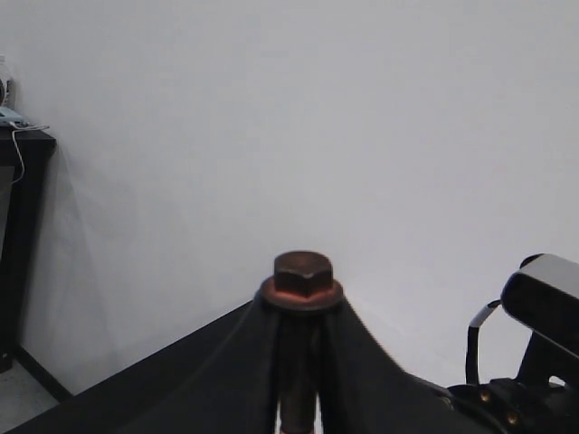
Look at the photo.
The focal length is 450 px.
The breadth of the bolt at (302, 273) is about 0.5 in.
